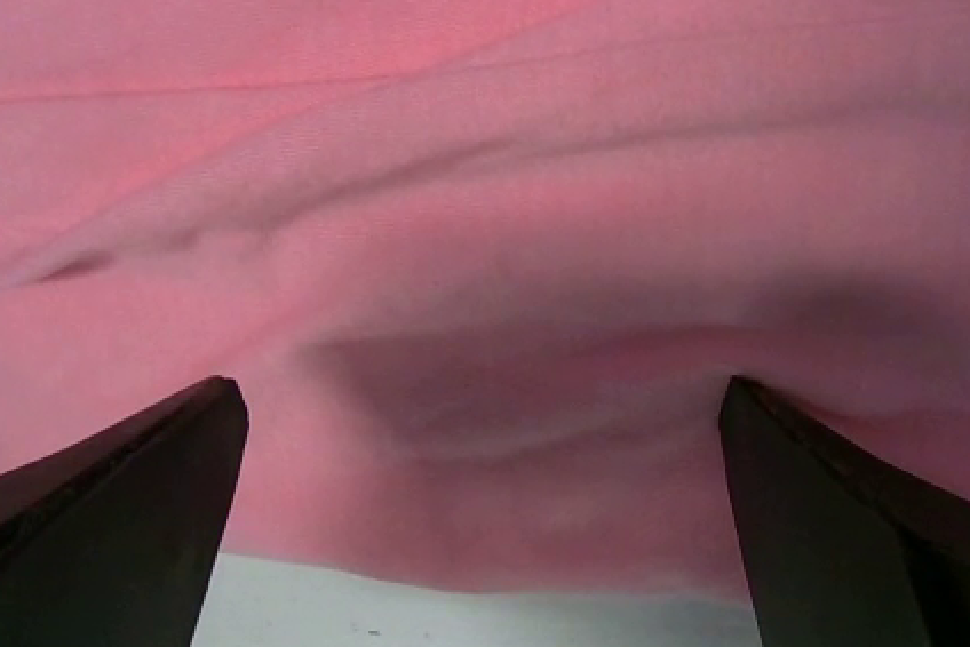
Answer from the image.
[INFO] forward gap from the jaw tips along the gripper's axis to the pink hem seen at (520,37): 4 centimeters.
